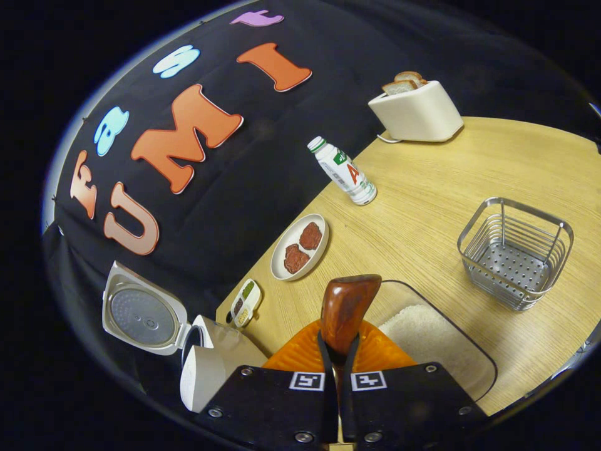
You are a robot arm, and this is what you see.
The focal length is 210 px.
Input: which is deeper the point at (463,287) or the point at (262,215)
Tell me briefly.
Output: The point at (262,215) sits farther back.
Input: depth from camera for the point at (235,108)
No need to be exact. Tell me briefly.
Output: It's 53 centimeters away.
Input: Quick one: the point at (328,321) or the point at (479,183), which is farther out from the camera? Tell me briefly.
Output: I think the point at (479,183).
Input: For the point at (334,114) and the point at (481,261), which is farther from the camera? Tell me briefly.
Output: The point at (334,114) lies farther out.
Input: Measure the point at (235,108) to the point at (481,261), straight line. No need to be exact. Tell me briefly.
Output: My estimate is 77 centimeters.
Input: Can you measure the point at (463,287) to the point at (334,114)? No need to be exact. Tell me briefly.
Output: Somewhere around 72 centimeters.
